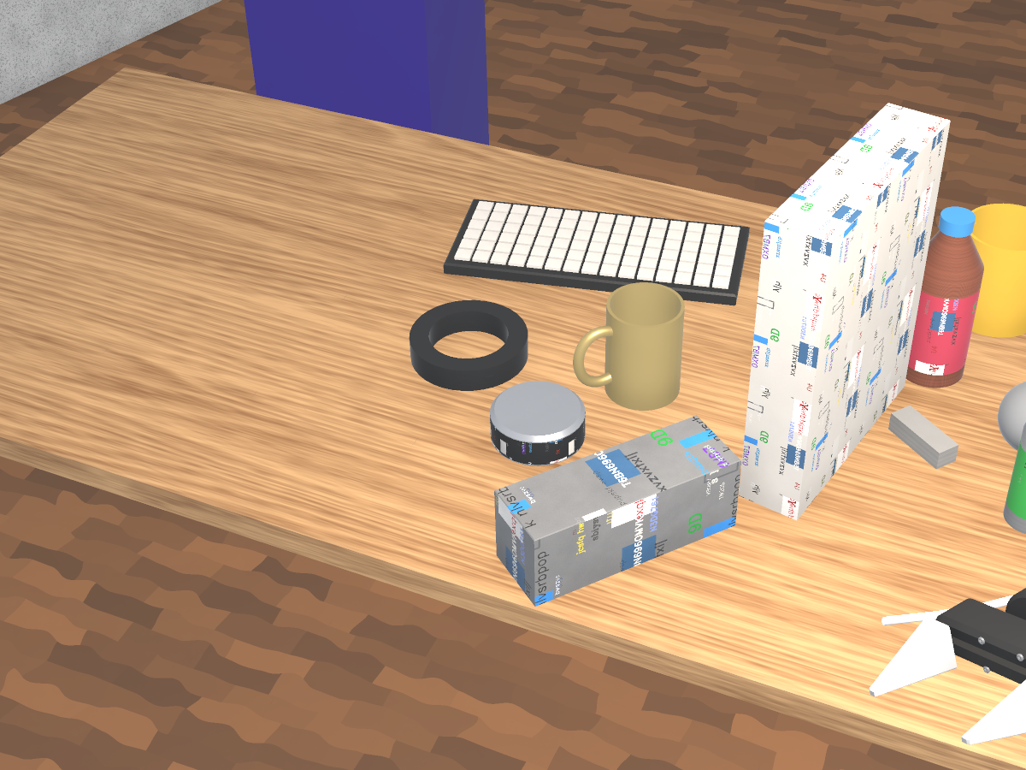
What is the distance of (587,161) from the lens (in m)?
3.21

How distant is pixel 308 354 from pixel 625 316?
31.1 centimetres

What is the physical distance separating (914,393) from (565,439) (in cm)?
33.9

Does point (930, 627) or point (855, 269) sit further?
point (855, 269)

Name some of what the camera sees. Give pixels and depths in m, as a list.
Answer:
- can (537, 423): 1.376 m

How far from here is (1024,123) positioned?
3.30m

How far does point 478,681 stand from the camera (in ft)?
6.99

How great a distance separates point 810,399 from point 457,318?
1.368ft

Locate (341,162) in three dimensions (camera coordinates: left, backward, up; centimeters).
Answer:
(19.7, -180.4, 25.5)

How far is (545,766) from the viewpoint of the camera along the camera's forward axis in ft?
6.62

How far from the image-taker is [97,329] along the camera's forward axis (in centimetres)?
155.8

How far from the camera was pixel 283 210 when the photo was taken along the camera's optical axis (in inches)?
67.93

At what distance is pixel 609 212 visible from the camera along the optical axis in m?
1.71

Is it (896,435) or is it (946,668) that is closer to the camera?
(946,668)

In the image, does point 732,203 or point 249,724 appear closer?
point 732,203

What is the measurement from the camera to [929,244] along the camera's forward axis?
1401 millimetres

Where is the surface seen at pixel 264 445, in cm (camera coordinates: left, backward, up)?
(22.4, -141.4, -5.4)

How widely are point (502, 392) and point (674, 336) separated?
0.16m
